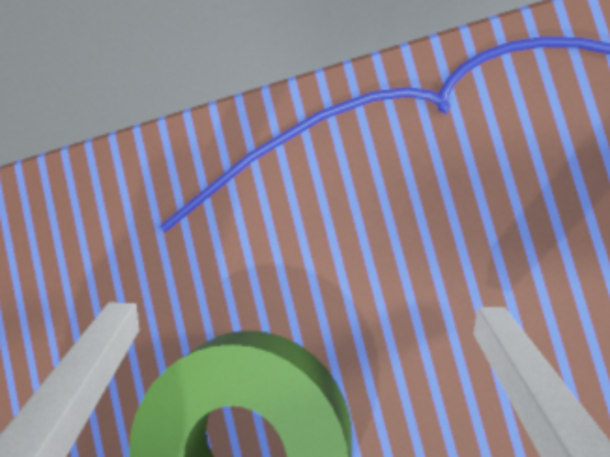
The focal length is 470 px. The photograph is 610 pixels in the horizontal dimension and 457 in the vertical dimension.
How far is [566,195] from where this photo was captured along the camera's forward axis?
14.6 centimetres

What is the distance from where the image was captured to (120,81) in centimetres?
89.3

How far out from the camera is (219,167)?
0.16 m

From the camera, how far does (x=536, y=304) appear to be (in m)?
0.15

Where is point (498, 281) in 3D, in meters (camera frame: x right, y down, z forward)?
(0.061, 0.016, 0.150)

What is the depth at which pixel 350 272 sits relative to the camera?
0.517 ft

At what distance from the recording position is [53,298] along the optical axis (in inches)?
6.92

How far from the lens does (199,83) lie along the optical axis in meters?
0.87

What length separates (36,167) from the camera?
0.18 metres

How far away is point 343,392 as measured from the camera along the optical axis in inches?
6.27
